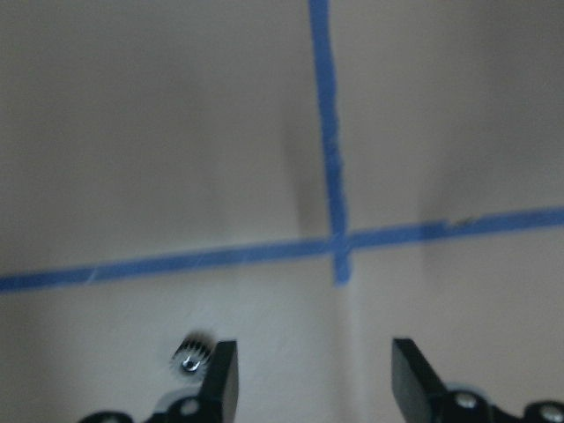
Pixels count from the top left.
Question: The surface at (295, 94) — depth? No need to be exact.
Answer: 21 centimetres from the camera.

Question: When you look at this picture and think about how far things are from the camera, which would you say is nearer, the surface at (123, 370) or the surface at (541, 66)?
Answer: The surface at (541, 66) is closest.

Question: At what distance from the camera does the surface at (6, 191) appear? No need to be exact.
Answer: About 23 centimetres.

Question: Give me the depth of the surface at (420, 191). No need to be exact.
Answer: That's 21 centimetres.

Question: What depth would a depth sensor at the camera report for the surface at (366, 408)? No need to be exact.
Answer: It's about 23 centimetres away.

